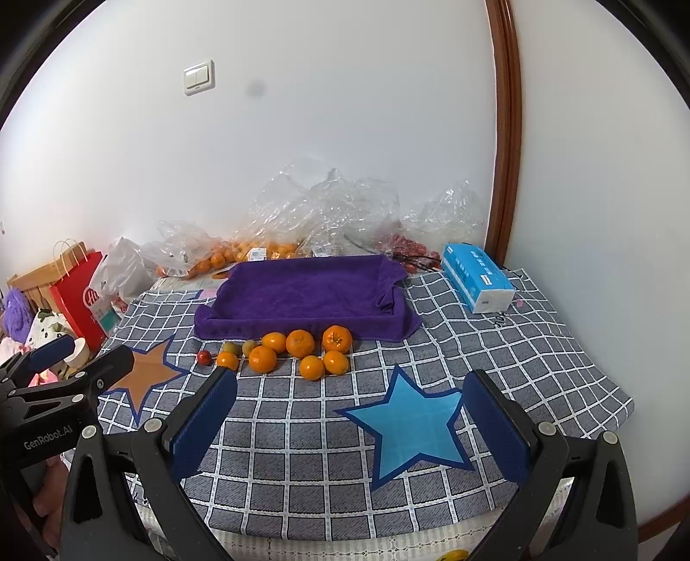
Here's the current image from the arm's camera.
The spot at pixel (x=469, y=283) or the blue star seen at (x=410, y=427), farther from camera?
The spot at pixel (x=469, y=283).

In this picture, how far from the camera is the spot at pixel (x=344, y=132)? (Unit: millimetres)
Around 556 millimetres.

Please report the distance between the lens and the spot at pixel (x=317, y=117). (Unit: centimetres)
Around 53.0 centimetres.

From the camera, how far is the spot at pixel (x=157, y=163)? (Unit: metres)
Around 0.536 metres.

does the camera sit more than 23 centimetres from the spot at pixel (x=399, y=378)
Yes.

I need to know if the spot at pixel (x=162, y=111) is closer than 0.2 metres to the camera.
No.

